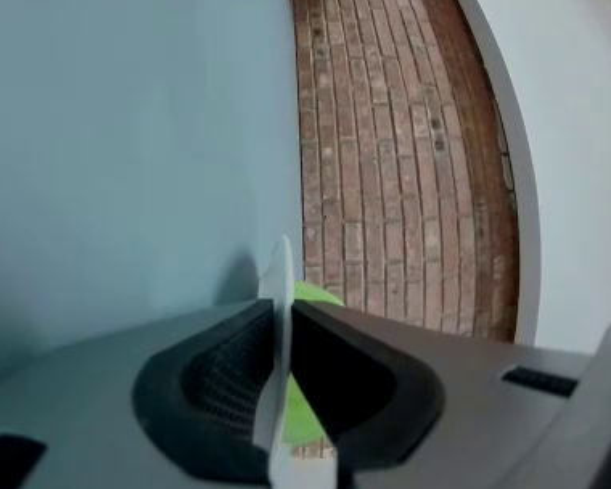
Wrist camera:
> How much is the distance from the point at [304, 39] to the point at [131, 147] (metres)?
About 0.864m apart.
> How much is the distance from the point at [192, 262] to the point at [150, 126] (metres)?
About 0.071m apart.
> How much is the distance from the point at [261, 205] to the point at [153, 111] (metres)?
About 0.186m apart.
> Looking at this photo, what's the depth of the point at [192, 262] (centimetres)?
Its depth is about 12.0cm.
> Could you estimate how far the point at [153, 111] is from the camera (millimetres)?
Approximately 77mm.
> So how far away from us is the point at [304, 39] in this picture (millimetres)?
It's about 631mm away.
